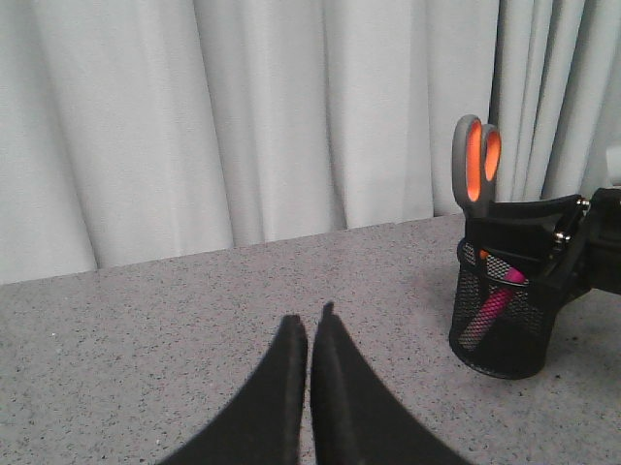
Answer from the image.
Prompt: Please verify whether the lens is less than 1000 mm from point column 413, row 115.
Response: Yes

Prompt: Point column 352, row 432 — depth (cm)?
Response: About 6.7 cm

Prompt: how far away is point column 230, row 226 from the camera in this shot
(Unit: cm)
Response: About 59.7 cm

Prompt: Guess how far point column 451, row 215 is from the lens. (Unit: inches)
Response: About 26.6 in

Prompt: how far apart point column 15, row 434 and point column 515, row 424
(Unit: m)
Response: About 0.372 m

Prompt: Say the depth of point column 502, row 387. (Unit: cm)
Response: About 39.3 cm

